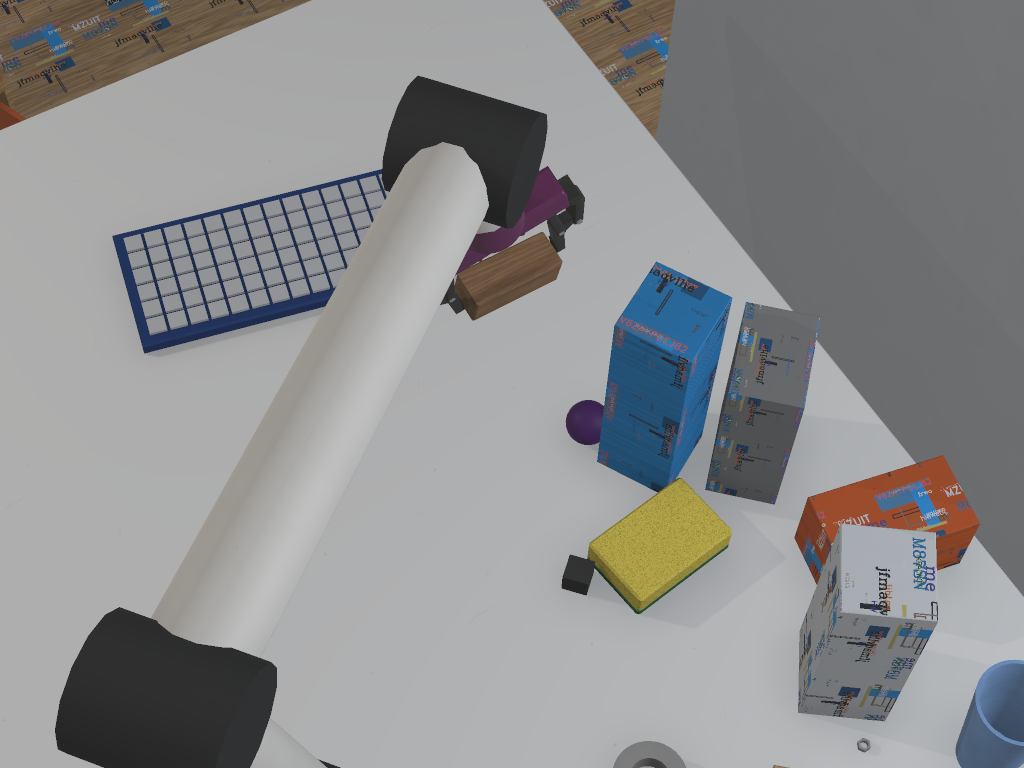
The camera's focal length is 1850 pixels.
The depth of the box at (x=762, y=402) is 5 feet.
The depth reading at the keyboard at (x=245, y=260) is 6 feet.
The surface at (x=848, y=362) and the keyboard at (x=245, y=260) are 3 feet apart.
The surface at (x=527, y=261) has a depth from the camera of 4 feet.
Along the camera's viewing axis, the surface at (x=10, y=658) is 5 feet out.
